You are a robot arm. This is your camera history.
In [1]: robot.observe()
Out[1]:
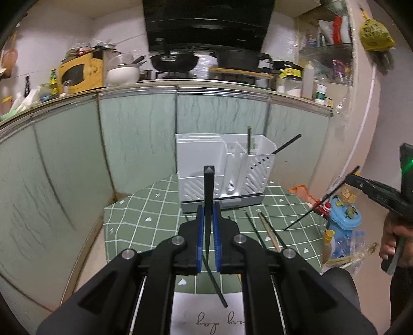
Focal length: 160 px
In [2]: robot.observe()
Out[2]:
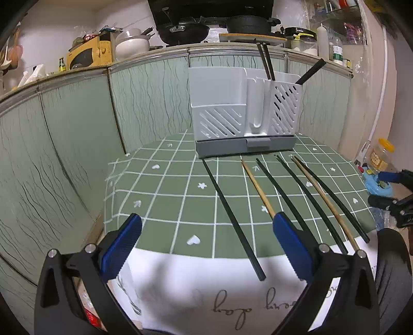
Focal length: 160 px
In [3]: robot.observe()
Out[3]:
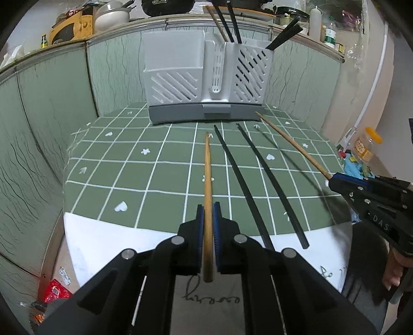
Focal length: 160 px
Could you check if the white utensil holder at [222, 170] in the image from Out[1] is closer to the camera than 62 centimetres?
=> Yes
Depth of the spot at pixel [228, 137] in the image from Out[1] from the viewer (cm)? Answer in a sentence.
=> The camera is 40.7 centimetres from the spot at pixel [228, 137] in the image from Out[1].
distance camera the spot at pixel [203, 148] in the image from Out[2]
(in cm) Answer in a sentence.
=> It's 31.4 centimetres away.
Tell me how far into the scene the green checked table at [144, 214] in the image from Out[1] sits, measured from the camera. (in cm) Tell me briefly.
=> About 37.9 centimetres from the camera.
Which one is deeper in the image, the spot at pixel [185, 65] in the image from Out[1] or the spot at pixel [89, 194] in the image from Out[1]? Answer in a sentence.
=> The farther one is the spot at pixel [185, 65] in the image from Out[1].
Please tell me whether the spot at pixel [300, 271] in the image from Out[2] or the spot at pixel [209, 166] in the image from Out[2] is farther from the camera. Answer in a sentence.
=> The spot at pixel [209, 166] in the image from Out[2] is further away.
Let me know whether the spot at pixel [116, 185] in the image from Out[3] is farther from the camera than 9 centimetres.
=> Yes
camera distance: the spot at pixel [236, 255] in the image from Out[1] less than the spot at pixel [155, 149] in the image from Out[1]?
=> Yes
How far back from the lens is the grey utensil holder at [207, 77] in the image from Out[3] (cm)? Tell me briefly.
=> 25.2 centimetres.
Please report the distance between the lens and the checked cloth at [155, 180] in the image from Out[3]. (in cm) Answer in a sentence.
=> I'd say 19.2 centimetres.
